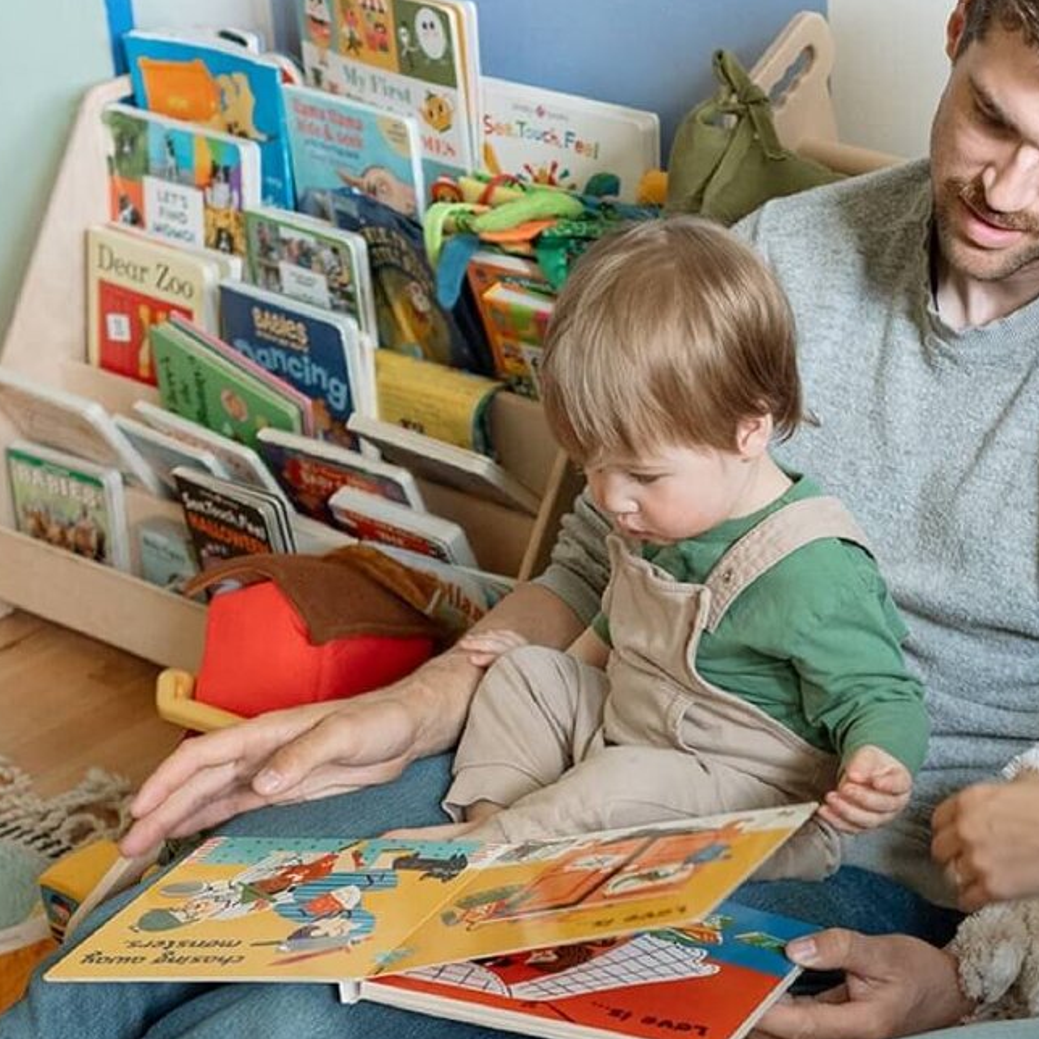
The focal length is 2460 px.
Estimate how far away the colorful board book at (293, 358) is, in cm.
254.7
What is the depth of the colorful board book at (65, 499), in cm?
273.9
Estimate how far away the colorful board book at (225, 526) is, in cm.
255.5
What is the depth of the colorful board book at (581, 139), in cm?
246.5
